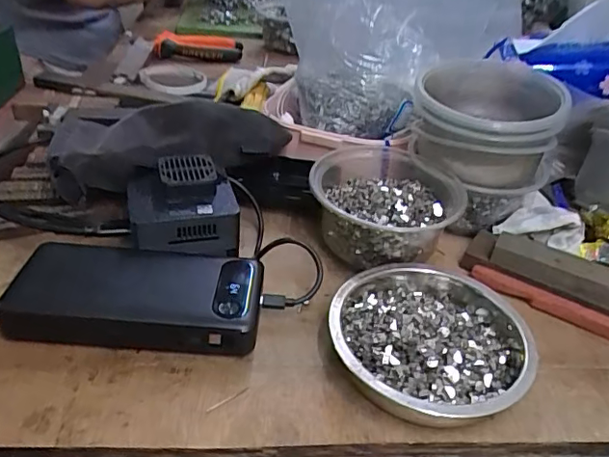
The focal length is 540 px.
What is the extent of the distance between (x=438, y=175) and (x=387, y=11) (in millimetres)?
160

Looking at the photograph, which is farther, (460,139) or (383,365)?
(460,139)

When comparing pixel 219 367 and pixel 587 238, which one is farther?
pixel 587 238

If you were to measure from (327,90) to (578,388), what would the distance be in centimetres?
32.7

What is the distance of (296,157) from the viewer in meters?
0.505

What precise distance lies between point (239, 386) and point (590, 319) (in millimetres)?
250

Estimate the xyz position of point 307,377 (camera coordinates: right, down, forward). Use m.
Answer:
(0.002, 0.090, 0.324)

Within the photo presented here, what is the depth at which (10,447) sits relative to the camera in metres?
0.276

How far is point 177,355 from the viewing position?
33.1 centimetres

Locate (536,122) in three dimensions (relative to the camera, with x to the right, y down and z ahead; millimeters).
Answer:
(165, -75, 383)

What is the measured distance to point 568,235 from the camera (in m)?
0.408

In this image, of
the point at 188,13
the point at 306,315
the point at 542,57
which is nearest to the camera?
the point at 306,315

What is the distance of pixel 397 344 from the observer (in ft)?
1.033

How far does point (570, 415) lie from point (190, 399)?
224mm

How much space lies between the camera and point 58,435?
0.924 ft

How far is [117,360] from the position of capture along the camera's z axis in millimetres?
326

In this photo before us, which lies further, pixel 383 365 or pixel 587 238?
pixel 587 238

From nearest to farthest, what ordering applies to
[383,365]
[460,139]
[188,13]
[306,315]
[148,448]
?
[148,448]
[383,365]
[306,315]
[460,139]
[188,13]

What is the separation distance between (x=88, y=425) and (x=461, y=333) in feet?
0.718

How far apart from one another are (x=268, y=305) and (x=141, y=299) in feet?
0.269

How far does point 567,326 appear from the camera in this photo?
0.383m

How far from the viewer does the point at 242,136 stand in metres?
0.453

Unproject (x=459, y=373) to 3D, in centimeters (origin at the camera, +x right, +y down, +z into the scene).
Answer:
(8.9, 8.3, 30.8)
